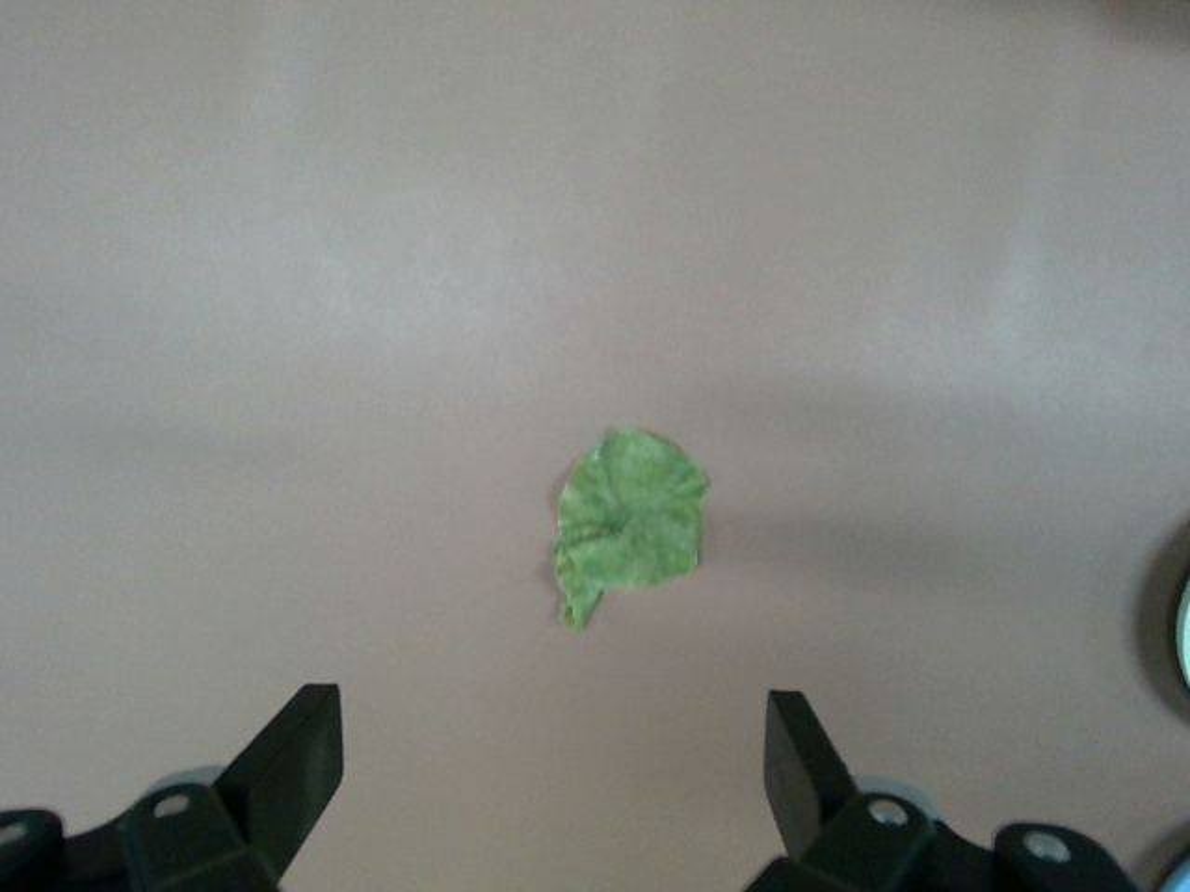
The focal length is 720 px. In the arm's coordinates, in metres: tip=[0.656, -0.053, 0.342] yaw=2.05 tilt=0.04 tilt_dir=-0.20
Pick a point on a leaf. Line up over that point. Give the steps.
Leaf: pixel (629, 506)
Going straight down, the gripper lands at: (598, 487)
Gap right in the picture ≈ 0.022 m
Gap up in the picture ≈ -0.014 m
Picture right, in the arm's axes = (cos(yaw), sin(yaw)) = (cos(2.05), sin(2.05)) = (-0.461, 0.887)
Picture up, in the arm's axes = (-sin(yaw), cos(yaw)) = (-0.887, -0.461)
Move = gap right × picture right + gap up × picture up = 0.022 × (-0.461, 0.887) + (-0.014) × (-0.887, -0.461) = (0.002, 0.026) m
Goal = tip + move = (0.656, -0.053) + (0.002, 0.026) = (0.658, -0.027) m
Distance to move = √(0.002² + 0.026²) = 0.026 m
Lined up already (within 0.02 m)? 0.026 ≥ 0.02, so no
